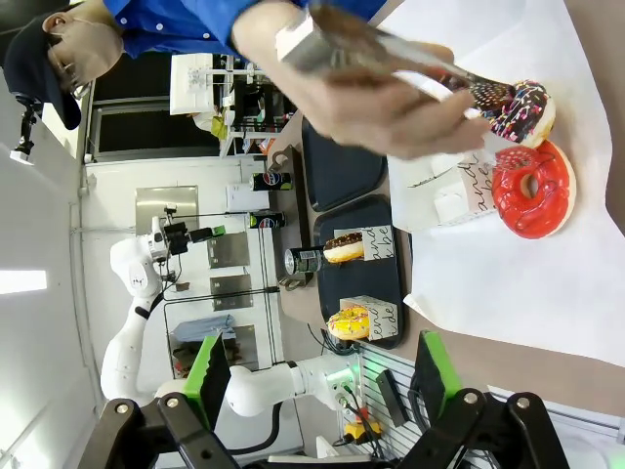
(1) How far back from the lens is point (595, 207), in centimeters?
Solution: About 24.2cm.
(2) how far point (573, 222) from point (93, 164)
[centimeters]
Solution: Straight line: 483.1cm.
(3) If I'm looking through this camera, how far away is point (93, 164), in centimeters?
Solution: Somewhere near 386.4cm.
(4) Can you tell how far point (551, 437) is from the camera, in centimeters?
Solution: I'd say 6.7cm.
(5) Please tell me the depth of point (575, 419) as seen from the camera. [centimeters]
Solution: Point (575, 419) sits about 27.7cm away.
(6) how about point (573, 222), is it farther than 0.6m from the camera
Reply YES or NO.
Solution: NO.
